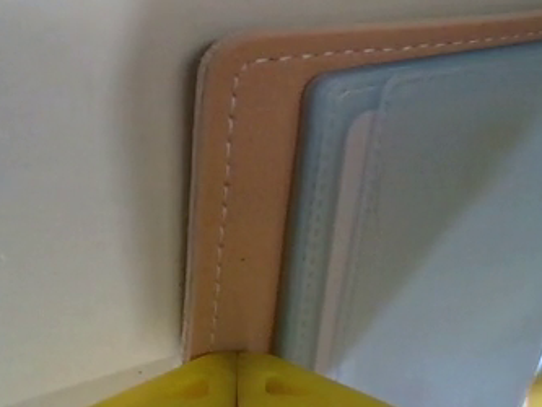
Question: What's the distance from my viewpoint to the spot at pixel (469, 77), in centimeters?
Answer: 9.0 centimeters

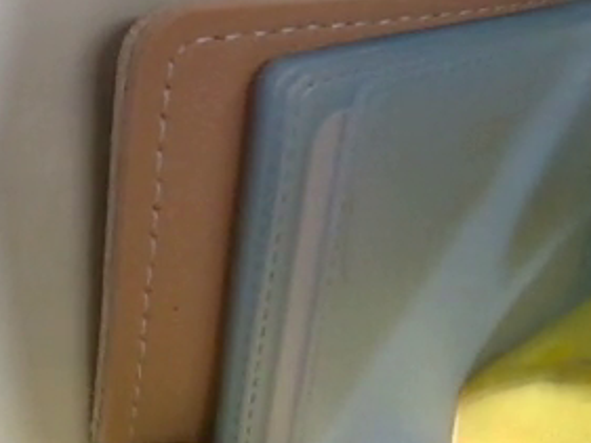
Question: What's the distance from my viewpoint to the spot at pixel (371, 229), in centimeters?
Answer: 9.1 centimeters

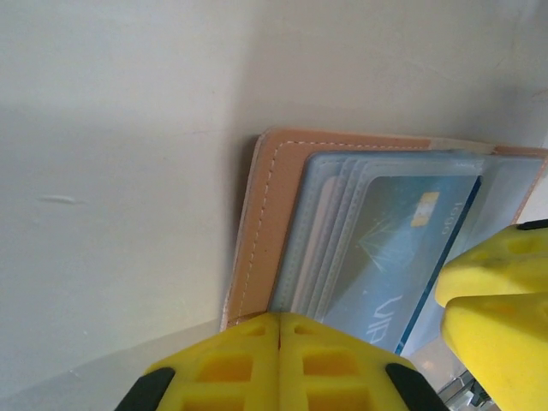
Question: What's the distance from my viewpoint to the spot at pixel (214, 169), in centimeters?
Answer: 7.1 centimeters

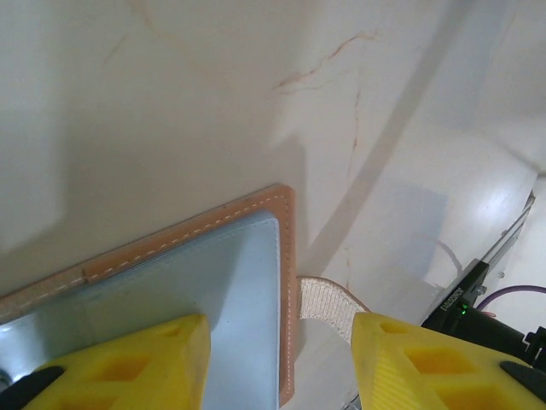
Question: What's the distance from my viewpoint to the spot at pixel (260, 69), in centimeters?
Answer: 7.9 centimeters

